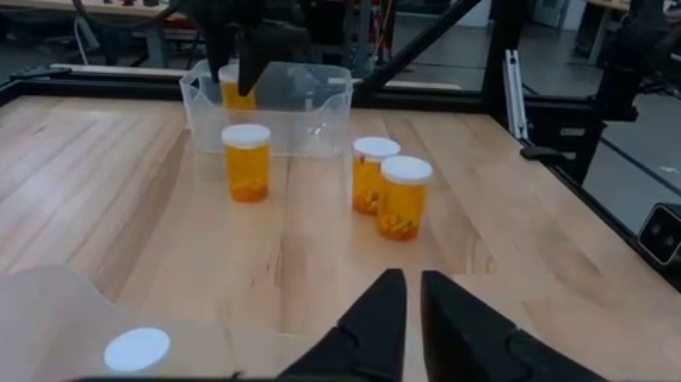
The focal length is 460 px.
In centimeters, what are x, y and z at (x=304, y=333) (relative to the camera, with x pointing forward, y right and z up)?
(31.1, -2.4, -9.9)

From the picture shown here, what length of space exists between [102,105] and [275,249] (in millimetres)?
451

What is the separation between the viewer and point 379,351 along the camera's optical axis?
6.5 centimetres

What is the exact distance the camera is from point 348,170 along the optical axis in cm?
55.0

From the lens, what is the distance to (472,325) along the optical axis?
73 millimetres

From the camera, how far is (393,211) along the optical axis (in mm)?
405

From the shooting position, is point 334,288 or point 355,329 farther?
point 334,288

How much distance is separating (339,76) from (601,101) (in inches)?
18.28

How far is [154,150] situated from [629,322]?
52.8 cm

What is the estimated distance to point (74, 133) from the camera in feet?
1.952

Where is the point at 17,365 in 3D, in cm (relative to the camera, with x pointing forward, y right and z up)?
(27.8, -19.2, -10.5)

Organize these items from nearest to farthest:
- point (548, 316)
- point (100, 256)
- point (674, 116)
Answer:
point (548, 316) < point (100, 256) < point (674, 116)

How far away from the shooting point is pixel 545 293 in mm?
359

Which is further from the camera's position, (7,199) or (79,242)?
(7,199)

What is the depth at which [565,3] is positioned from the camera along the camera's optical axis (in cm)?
449.4

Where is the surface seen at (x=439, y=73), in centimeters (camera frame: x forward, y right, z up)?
(293.4, 64.1, 75.8)

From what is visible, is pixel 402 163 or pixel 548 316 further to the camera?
pixel 402 163

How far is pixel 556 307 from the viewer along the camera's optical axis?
13.51 inches

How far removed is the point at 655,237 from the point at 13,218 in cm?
57.7

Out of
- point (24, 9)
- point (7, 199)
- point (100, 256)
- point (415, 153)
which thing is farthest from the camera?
point (24, 9)

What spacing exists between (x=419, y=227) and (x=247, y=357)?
0.674 ft

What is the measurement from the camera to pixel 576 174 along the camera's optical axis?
783 mm

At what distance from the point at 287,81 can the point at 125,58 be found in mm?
2841
